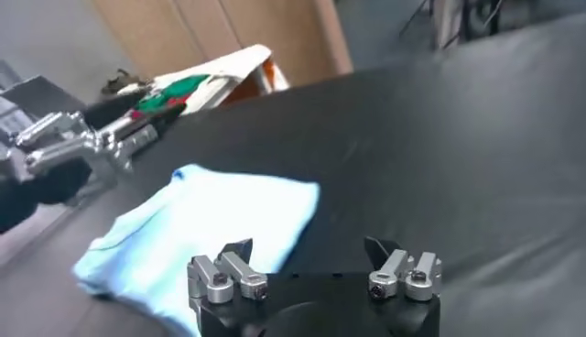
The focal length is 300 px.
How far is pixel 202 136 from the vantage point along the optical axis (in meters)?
0.657

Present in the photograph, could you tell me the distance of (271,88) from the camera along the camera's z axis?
134.3cm

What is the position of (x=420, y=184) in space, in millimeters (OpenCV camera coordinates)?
(131, 12, 312)

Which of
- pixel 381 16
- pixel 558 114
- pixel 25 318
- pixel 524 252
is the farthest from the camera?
pixel 381 16

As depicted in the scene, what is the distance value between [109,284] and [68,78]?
3.515 m

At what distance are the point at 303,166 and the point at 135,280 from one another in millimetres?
244

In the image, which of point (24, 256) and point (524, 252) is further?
point (24, 256)

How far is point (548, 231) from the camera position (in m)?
0.226

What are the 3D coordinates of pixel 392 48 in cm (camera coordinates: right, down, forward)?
(94.1, -120.5, 288.6)

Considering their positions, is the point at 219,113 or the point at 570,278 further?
the point at 219,113

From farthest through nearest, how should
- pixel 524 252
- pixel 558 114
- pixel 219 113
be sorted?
1. pixel 219 113
2. pixel 558 114
3. pixel 524 252

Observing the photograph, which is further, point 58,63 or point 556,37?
point 58,63

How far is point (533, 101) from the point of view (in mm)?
342

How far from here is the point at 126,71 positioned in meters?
3.477

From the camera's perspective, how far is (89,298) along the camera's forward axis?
0.381 meters

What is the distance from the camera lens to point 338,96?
1.798 ft

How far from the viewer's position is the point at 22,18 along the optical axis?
2.716m

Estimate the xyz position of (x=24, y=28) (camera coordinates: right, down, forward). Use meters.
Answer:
(-2.460, -1.314, 2.726)

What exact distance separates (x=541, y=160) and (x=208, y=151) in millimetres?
504

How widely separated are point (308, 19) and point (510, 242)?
6.156 ft

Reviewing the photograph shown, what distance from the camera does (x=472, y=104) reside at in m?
0.379

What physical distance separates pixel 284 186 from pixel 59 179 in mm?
227

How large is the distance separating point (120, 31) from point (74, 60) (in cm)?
123.9
